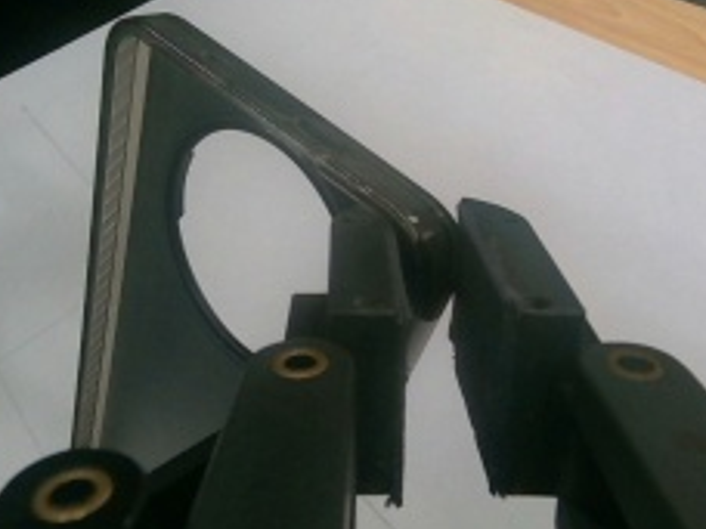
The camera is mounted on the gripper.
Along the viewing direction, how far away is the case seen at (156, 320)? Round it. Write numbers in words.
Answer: Sixteen centimetres.
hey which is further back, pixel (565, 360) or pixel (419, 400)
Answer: Pixel (419, 400).
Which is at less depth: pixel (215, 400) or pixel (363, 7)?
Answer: Pixel (215, 400).
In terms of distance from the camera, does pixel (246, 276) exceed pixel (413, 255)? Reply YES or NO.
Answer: YES.
